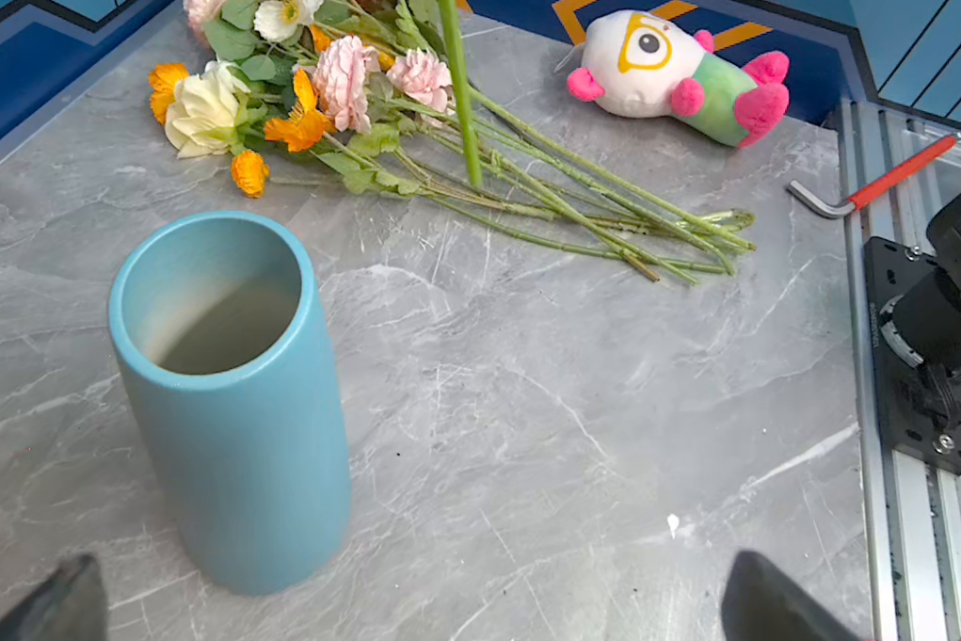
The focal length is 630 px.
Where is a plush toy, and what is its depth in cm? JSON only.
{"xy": [650, 72], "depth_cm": 59.8}
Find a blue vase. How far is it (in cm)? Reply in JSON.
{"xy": [217, 323], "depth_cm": 27.2}
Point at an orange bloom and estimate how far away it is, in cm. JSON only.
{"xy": [305, 127], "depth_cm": 51.3}
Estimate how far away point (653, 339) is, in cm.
49.2
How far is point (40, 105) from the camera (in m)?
0.62
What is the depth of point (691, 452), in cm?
43.6
